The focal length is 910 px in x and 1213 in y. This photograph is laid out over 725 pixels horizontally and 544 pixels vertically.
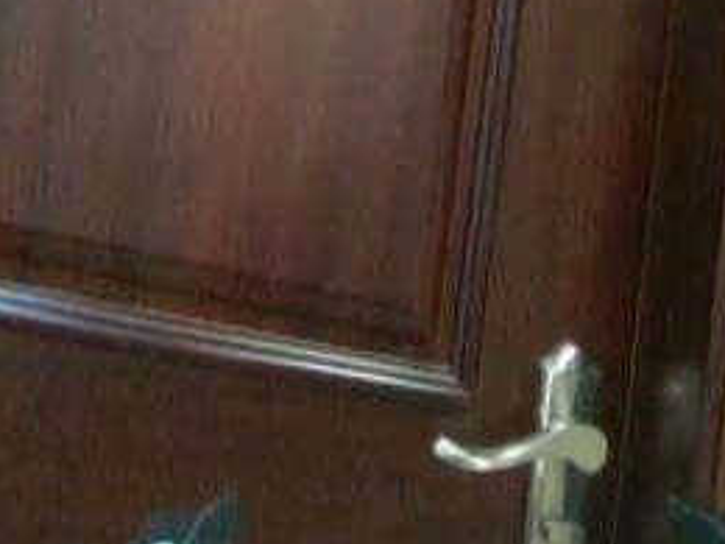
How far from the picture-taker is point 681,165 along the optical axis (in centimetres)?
60.2

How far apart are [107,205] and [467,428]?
0.852 ft

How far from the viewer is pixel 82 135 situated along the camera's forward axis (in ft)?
1.886

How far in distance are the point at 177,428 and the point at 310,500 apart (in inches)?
3.67

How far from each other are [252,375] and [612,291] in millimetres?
254

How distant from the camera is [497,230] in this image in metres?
0.622

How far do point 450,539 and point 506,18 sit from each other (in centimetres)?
26.9

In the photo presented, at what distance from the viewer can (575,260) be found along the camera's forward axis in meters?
0.632

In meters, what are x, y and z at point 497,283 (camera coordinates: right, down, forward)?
(0.093, 0.005, 0.623)

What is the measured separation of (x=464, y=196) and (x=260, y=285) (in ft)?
0.473

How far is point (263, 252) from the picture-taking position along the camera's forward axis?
59.6 cm

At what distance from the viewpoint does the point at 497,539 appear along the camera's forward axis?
0.625 metres

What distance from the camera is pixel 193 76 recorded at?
58.5cm

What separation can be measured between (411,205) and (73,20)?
23.2 centimetres

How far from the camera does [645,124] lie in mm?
635

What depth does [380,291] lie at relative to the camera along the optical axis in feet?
2.002

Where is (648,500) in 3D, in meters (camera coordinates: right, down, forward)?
(0.189, 0.113, 0.599)

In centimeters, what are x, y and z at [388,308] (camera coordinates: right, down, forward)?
(1.8, 1.7, 61.2)
